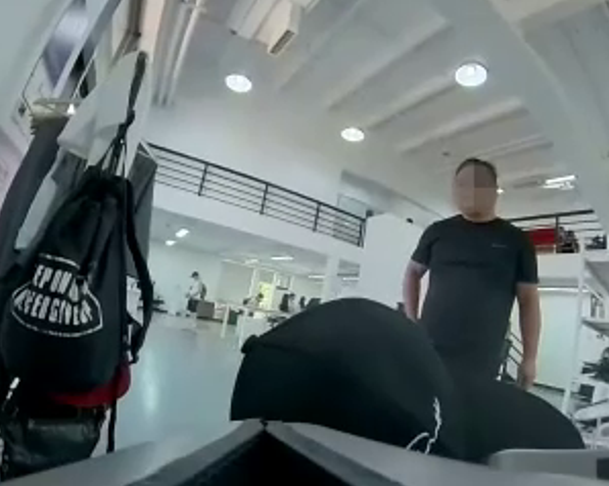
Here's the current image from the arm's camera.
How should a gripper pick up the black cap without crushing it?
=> Pinch the brim gently.
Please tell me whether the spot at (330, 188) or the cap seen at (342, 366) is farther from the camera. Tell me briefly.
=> Looks like the spot at (330, 188).
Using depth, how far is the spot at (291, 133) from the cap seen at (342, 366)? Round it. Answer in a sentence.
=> They're about 24 ft apart.
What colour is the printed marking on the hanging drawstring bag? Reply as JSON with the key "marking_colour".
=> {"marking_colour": "white"}
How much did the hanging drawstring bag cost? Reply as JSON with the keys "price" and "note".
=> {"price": null, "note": "The photo can't show what the bag cost."}
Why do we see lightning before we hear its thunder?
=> Light travels much faster through air than sound does.
